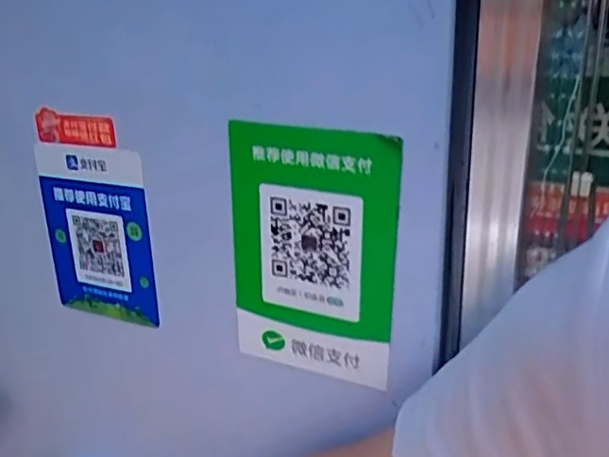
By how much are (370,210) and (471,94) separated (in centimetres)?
9.6

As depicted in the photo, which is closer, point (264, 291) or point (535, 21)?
point (535, 21)

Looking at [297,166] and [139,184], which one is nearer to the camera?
[297,166]

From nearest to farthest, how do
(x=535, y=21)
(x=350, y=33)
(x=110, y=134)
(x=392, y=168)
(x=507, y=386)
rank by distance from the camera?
1. (x=507, y=386)
2. (x=535, y=21)
3. (x=392, y=168)
4. (x=350, y=33)
5. (x=110, y=134)

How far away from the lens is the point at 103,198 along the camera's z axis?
1.677 feet

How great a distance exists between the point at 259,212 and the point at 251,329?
0.09 metres

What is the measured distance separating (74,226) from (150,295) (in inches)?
3.73

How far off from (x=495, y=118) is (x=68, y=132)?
1.125 ft

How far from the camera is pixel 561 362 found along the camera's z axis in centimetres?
23.9

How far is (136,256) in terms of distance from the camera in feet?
1.68

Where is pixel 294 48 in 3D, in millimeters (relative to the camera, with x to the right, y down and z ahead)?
(-6, -113, 387)

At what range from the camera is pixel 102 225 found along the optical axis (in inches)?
20.45

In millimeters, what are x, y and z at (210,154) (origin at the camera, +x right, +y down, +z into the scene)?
(-68, -53, 446)

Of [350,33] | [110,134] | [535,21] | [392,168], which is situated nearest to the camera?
[535,21]

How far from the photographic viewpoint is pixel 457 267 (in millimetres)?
388

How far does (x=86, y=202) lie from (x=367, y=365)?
0.27m

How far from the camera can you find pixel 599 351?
0.22 metres

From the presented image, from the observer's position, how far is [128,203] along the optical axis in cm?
49.9

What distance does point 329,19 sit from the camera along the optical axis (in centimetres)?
39.6

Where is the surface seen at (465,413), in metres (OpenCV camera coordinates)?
(0.079, 0.090, 0.303)

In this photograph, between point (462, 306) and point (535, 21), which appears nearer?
point (535, 21)

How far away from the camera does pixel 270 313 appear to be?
1.517 feet

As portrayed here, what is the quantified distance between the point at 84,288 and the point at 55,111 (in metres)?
0.15
